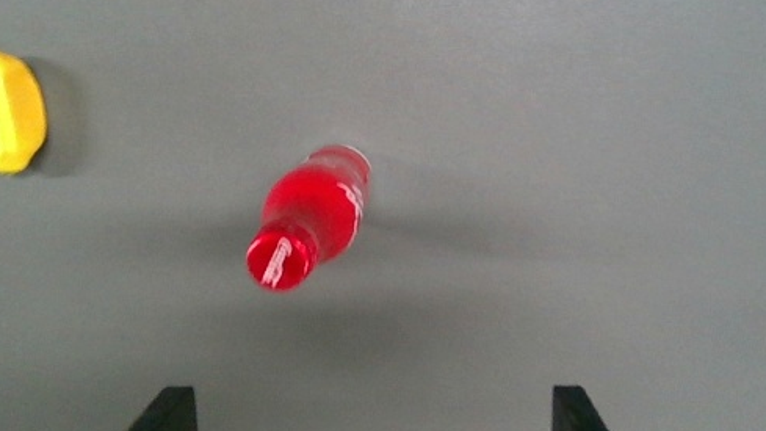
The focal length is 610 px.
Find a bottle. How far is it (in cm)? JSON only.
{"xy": [312, 212], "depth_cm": 28.6}
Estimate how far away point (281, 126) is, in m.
0.418
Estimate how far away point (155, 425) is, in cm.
11.9
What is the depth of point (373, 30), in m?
0.405
